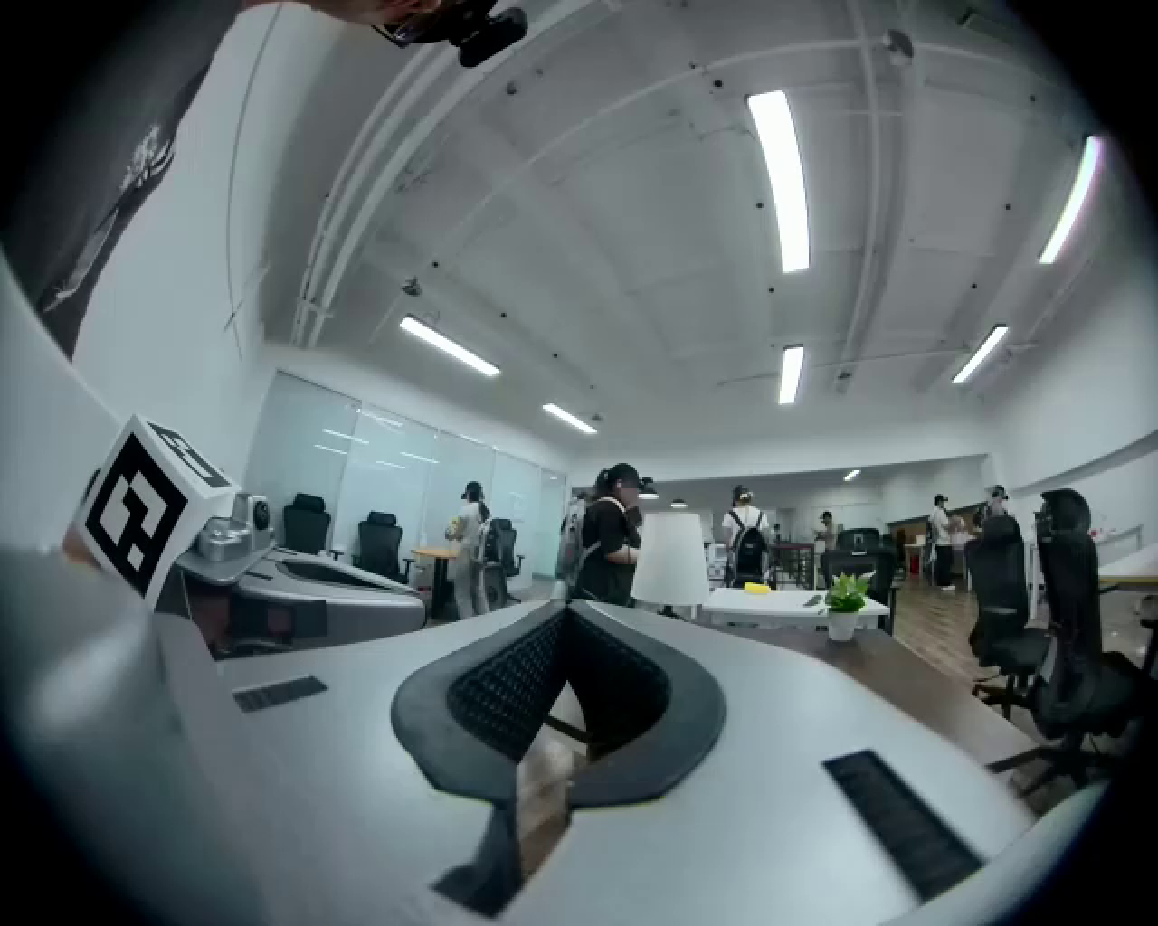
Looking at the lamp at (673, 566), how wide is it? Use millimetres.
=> 124 mm.
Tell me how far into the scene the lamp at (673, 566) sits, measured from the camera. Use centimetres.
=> 46.9 cm.
